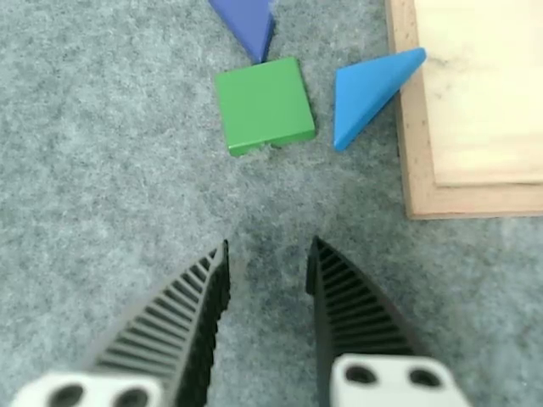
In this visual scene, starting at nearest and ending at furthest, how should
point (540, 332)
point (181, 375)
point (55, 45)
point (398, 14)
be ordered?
point (181, 375) < point (540, 332) < point (398, 14) < point (55, 45)

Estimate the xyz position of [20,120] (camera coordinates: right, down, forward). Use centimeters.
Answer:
(-11.2, -3.8, 17.3)

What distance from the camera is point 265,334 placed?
0.145 m

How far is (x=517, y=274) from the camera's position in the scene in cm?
14.2

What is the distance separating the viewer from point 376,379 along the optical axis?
2.86 inches

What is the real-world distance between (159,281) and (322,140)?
87mm

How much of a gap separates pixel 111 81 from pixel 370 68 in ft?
0.372

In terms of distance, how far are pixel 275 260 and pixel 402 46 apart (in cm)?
10.0

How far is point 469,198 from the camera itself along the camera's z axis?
14.1 centimetres

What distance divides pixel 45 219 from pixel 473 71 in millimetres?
189

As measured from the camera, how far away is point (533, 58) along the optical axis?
0.515ft

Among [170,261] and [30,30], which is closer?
[170,261]

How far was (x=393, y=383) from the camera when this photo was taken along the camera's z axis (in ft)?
0.234

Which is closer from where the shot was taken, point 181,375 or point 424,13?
point 181,375

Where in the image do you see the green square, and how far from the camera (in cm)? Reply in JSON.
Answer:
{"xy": [265, 103], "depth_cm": 15.4}

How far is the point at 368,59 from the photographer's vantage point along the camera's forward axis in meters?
0.164

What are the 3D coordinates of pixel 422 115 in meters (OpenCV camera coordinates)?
(0.059, -0.034, 0.149)

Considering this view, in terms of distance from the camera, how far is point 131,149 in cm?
16.6
